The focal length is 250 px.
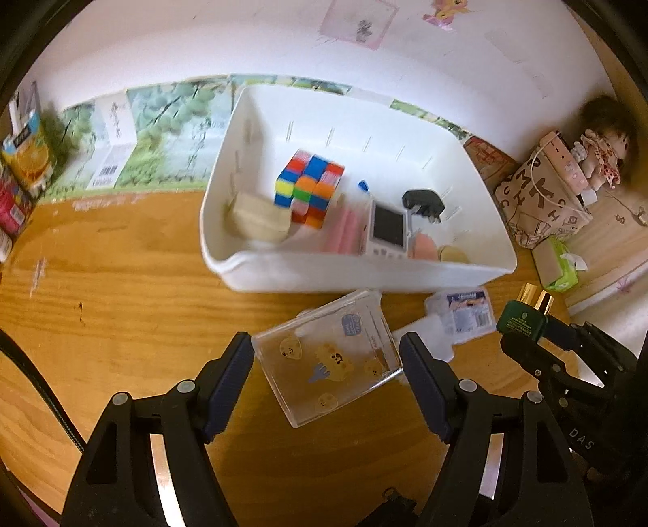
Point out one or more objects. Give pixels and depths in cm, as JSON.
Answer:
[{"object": "white bin", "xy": [324, 280], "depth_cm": 20.1}, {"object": "counter", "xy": [122, 292], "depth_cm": 18.5}]

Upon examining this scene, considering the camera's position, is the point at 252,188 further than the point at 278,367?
Yes

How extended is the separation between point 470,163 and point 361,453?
373 mm

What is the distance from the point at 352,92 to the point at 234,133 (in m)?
0.164

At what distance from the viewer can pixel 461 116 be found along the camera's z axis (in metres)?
0.285

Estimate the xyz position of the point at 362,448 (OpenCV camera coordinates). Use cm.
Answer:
(3.5, 16.3, 18.5)

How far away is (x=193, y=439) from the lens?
48 millimetres

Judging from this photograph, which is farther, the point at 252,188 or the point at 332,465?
the point at 252,188

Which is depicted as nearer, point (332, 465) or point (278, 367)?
point (278, 367)

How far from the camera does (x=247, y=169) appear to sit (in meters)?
0.279

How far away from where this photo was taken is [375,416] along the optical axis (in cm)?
20.1

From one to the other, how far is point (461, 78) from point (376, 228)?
25.9cm

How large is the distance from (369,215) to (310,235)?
0.068 metres

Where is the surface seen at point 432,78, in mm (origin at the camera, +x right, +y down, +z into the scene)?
(144, -256, 233)

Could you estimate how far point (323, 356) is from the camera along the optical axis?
0.333ft

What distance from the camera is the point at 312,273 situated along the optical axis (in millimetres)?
185

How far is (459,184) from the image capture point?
0.305 meters

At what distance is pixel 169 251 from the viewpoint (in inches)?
8.53
